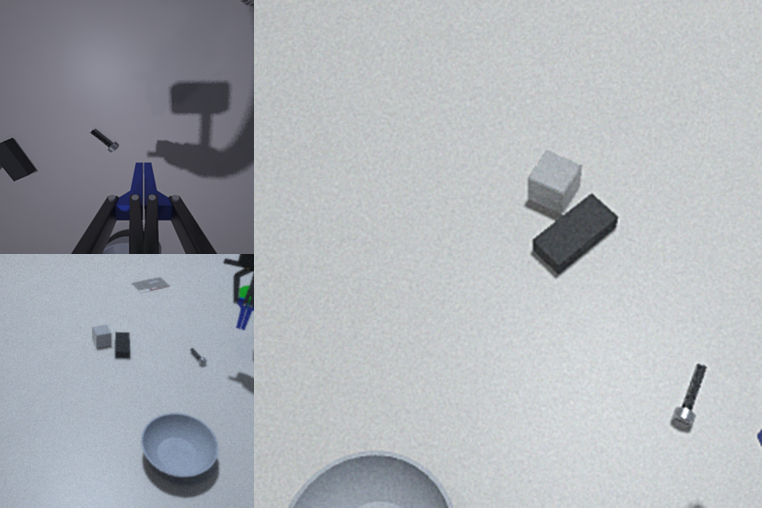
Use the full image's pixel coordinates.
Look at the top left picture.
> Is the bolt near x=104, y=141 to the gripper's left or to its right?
Left
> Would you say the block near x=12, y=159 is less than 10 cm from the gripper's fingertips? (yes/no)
No
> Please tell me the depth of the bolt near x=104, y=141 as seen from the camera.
About 22.8 cm
